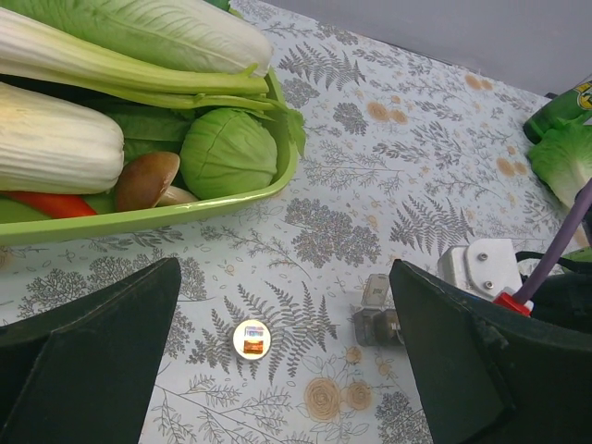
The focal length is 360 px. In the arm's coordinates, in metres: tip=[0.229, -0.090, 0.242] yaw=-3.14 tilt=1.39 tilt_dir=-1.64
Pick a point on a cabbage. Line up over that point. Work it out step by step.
Cabbage: pixel (228, 153)
Going straight down, the gripper lands at: (194, 352)
Error right in the image ≈ -0.005 m, after correcting for the viewing angle (in raw pixels, the point is right of the landing spot)
Error up in the image ≈ 0.158 m
Image right, in the arm's axes = (cos(yaw), sin(yaw)) = (cos(-3.14), sin(-3.14)) = (-1.000, -0.002)
Image up, in the arm's axes = (-sin(yaw), cos(yaw)) = (0.002, -1.000)
Move = error right × image right + error up × image up = -0.005 × (-1.000, -0.002) + 0.158 × (0.002, -1.000) = (0.005, -0.158) m
New position = tip + move = (0.229, -0.090) + (0.005, -0.158) = (0.234, -0.248) m
Distance to move = √(0.005² + (-0.158)²) = 0.158 m
Lined up before moving (within 0.02 m)? 0.158 ≥ 0.02, so no
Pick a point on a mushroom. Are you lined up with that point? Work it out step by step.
Mushroom: pixel (142, 187)
Going straight down, the gripper lands at: (194, 352)
Error right in the image ≈ -0.071 m
Error up in the image ≈ 0.122 m
Image right, in the arm's axes = (cos(yaw), sin(yaw)) = (cos(-3.14), sin(-3.14)) = (-1.000, -0.002)
Image up, in the arm's axes = (-sin(yaw), cos(yaw)) = (0.002, -1.000)
Move = error right × image right + error up × image up = -0.071 × (-1.000, -0.002) + 0.122 × (0.002, -1.000) = (0.071, -0.122) m
New position = tip + move = (0.229, -0.090) + (0.071, -0.122) = (0.300, -0.212) m
Distance to move = √(0.071² + (-0.122)²) = 0.141 m
Lined up (within 0.02 m)? 0.141 ≥ 0.02, so no
